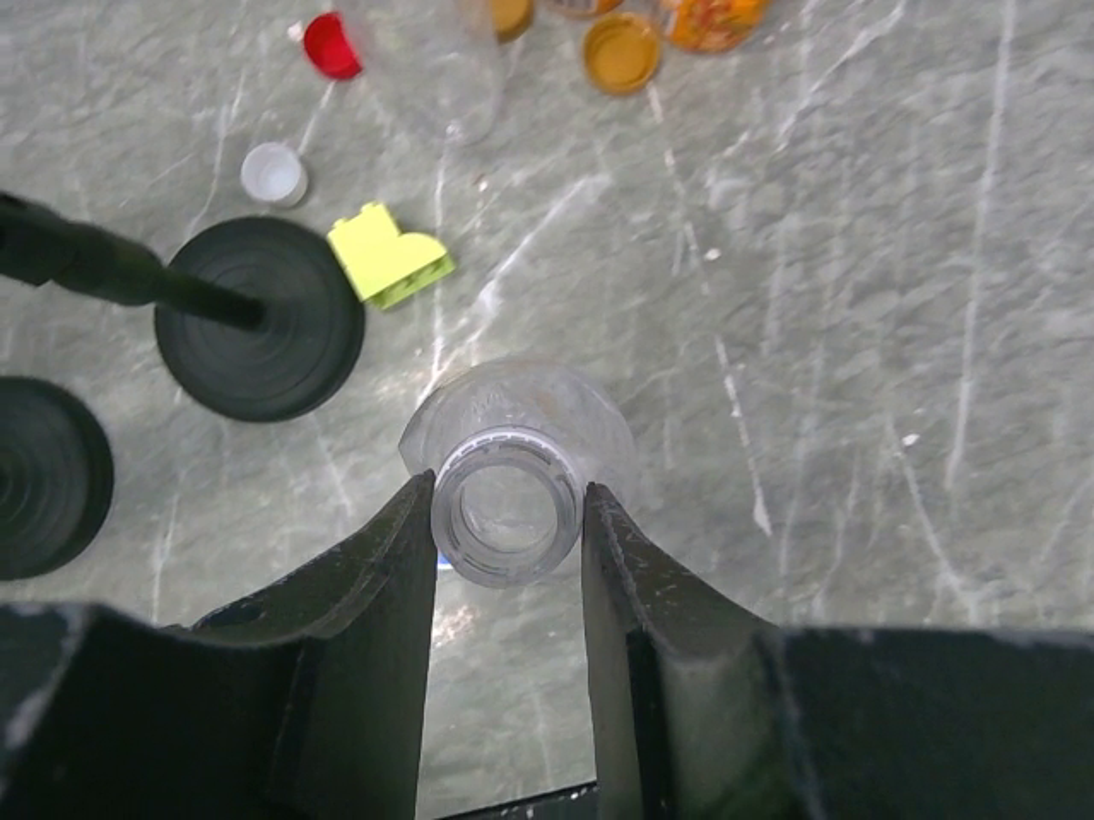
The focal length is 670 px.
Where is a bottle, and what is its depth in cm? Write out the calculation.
Location: (435, 69)
Endpoints: (366, 72), (503, 72)
Size in pixels = 503 - 366 = 137 px
True size ≈ 6.6 cm
Depth = focal length · true size / size in pixels = 670 · 6.6 / 137 = 32.3 cm
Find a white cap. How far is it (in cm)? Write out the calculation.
Location: (270, 175)
Endpoints: (241, 175), (306, 175)
Size in pixels = 306 - 241 = 65 px
True size ≈ 3.4 cm
Depth = focal length · true size / size in pixels = 670 · 3.4 / 65 = 35.0 cm
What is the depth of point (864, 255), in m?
0.35
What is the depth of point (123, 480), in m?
0.36
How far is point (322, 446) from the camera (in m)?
0.36
